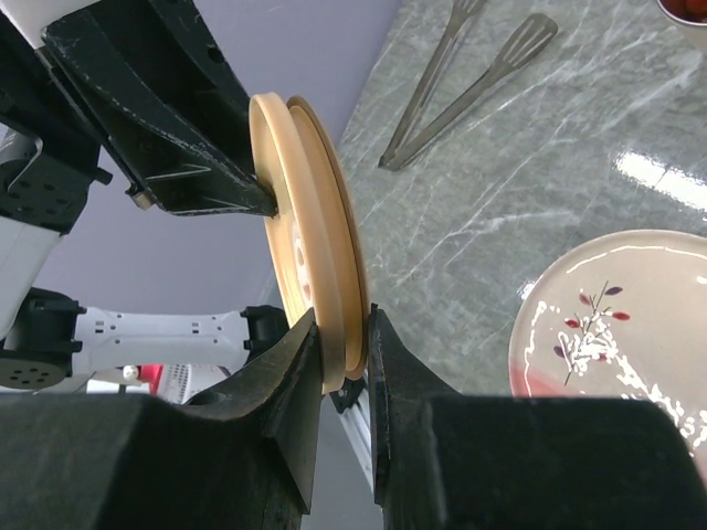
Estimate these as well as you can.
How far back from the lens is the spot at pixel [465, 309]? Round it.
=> 47 centimetres
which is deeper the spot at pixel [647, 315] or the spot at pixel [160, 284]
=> the spot at pixel [160, 284]
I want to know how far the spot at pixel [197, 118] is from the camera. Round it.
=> 24 centimetres
